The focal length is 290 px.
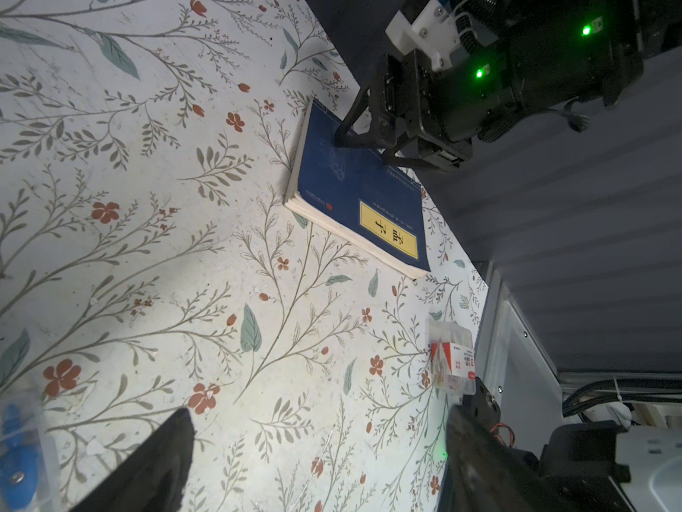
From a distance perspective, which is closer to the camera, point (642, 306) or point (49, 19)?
point (49, 19)

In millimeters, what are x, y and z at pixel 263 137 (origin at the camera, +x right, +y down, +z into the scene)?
(-73, -103, 266)

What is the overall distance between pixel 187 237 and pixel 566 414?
0.701 metres

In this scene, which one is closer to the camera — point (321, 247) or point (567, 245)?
point (321, 247)

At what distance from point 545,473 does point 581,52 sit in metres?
0.306

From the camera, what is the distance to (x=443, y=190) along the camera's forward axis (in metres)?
0.497

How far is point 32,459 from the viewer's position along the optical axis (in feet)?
0.391

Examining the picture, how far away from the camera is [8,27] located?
0.158m

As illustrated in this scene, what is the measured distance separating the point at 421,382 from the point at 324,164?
24.1 centimetres

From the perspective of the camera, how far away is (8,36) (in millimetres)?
157

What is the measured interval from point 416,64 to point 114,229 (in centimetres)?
24.9

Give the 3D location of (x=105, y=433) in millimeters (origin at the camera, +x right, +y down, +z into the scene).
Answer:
(-127, 89, 146)

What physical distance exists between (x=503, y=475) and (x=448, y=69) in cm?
27.2

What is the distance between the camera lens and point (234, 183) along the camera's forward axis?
0.234m

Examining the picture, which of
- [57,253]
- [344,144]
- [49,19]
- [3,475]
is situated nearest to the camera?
[3,475]

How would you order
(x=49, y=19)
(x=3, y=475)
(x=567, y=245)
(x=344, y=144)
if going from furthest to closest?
(x=567, y=245) → (x=344, y=144) → (x=49, y=19) → (x=3, y=475)

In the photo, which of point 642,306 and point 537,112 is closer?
point 537,112

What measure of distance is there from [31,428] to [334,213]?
23.4 cm

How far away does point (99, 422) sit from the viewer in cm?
14.5

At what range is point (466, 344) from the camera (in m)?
0.354

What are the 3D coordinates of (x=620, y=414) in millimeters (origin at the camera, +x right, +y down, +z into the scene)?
(523, 279, 591)

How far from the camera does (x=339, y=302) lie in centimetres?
27.8

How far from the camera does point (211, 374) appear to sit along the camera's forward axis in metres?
0.188
